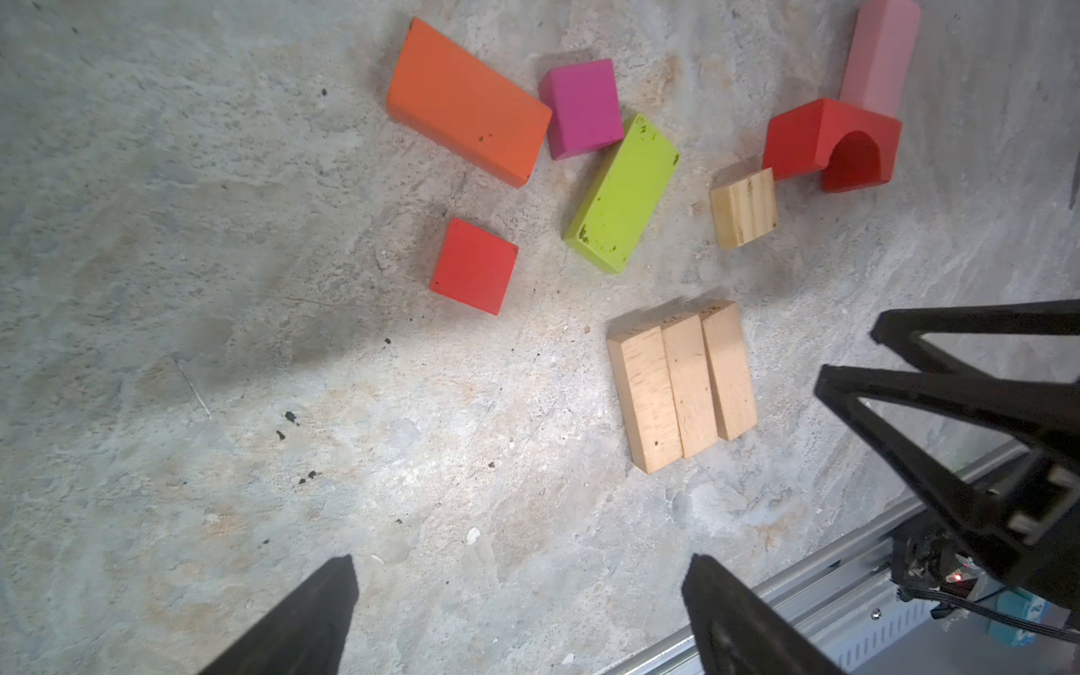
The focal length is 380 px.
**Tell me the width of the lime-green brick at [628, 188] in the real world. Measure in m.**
0.033 meters

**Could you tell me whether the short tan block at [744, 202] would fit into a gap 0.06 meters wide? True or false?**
true

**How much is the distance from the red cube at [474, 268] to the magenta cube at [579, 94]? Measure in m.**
0.082 meters

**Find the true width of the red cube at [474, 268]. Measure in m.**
0.031 meters

